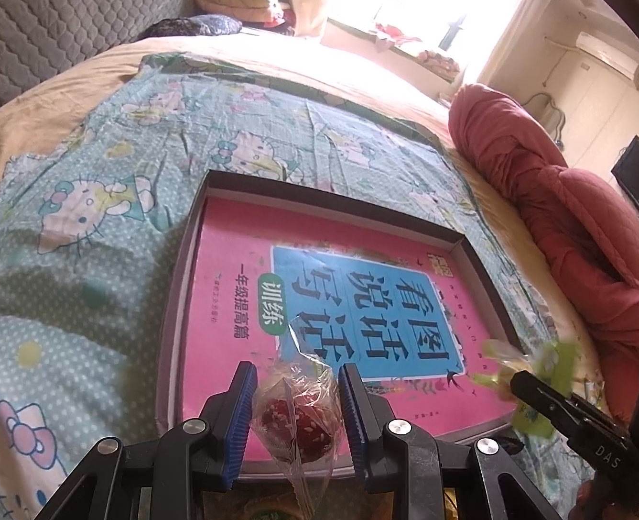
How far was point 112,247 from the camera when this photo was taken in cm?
16.9

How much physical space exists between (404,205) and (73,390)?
1.298ft

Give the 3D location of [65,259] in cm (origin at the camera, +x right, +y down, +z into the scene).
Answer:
(-17.1, -0.7, 14.6)

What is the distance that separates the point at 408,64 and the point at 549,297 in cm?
272.8

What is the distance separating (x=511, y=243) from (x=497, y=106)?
16.33 inches

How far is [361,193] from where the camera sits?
0.356 m

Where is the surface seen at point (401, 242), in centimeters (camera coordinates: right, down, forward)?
(9.0, -2.0, 31.6)

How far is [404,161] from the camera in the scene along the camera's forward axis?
498 mm

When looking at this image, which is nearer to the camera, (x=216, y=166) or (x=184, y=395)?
(x=184, y=395)

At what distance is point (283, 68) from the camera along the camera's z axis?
2.156 feet

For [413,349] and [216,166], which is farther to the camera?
[216,166]

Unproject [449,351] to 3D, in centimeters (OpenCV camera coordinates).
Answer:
(11.7, 7.8, 23.4)

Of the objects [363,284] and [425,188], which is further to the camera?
[425,188]

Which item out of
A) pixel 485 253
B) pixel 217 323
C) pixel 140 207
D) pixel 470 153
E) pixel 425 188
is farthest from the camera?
pixel 470 153

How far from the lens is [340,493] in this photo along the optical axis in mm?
127

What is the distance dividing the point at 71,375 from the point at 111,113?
1.114 feet

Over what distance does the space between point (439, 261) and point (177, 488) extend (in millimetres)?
332

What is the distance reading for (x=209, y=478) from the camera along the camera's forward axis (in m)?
0.053

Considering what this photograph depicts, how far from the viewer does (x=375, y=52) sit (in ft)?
7.266

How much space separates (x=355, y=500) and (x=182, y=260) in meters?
0.180

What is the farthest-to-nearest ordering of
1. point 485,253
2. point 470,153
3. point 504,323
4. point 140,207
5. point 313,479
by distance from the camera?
point 470,153 > point 485,253 > point 504,323 > point 140,207 > point 313,479

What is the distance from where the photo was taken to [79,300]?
13.9cm

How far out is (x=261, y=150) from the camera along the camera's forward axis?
1.107 ft
